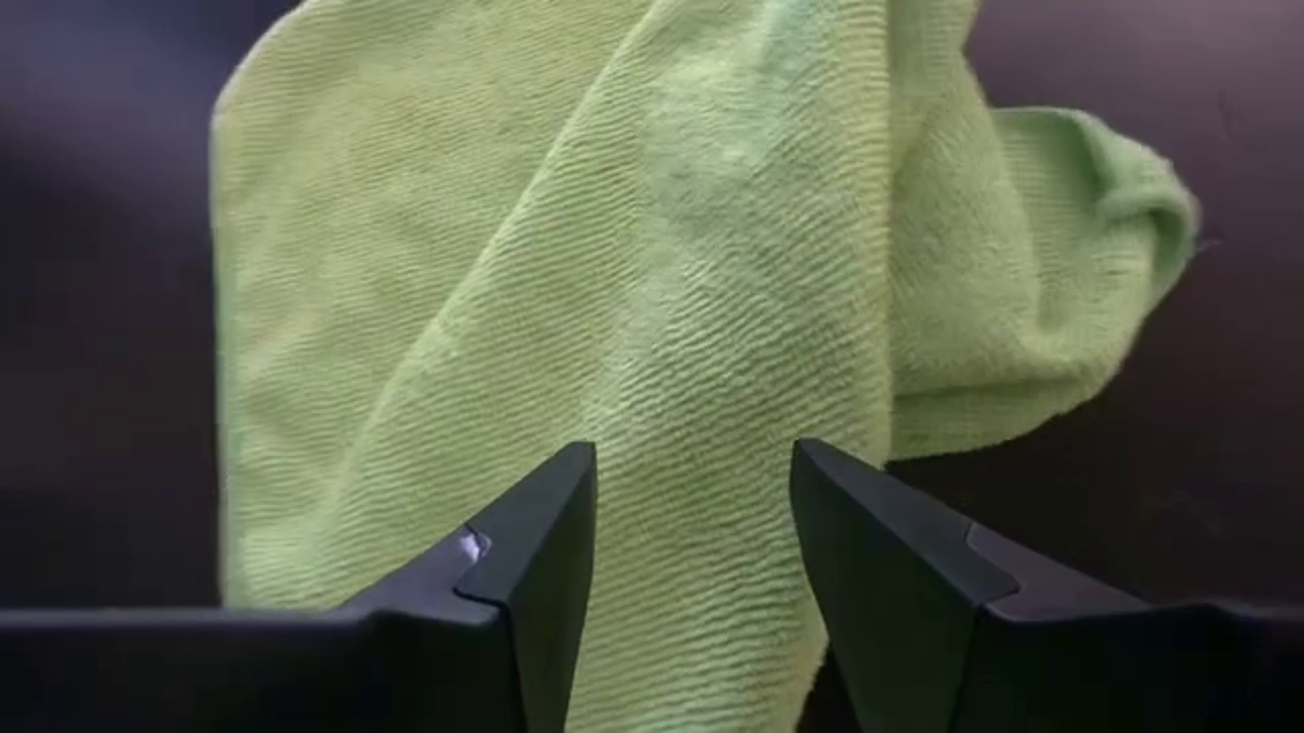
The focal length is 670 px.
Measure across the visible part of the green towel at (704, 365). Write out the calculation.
Actual size ≈ 21.2 cm
Opposite edges: (223, 365), (1117, 365)
Size in pixels = 1117 - 223 = 894 px
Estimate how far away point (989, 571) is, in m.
0.065
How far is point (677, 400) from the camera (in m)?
0.123
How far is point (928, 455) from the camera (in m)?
0.141
